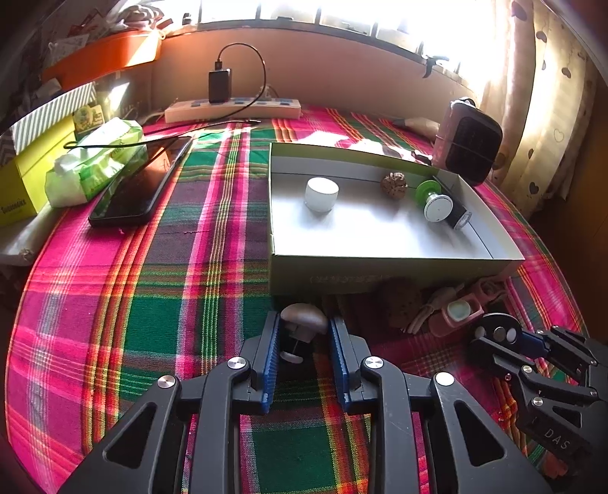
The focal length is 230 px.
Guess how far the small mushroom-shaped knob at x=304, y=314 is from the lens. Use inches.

4.3 in.

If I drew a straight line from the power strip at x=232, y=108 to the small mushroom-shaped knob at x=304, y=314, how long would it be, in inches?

15.1 in.

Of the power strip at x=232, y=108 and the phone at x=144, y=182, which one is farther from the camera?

The power strip.

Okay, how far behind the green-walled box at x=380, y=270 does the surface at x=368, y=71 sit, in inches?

11.5 in.

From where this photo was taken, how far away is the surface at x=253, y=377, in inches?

2.9 in.

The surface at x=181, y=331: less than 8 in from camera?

Yes.

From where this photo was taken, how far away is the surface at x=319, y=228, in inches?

7.1 in.

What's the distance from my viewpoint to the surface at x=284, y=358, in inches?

4.4 in.

